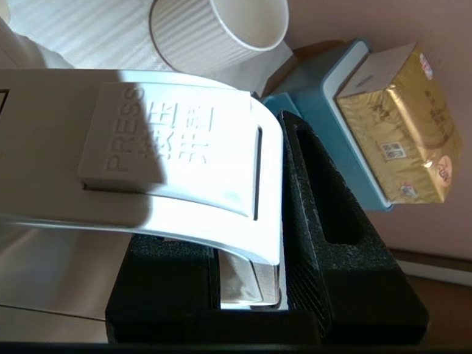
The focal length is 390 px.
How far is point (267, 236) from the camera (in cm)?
7.7
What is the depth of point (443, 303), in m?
0.67
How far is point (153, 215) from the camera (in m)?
0.07
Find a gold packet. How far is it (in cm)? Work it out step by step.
Location: (390, 102)
Edge pixels: (361, 150), (447, 107)
Span in the image = sqrt((447 - 361)**2 + (150 - 107)**2) = 96 px
Physical span ~ 9.2 cm
Depth = focal length * physical span / span in the image = 390 * 9.2 / 96 = 37.4 cm
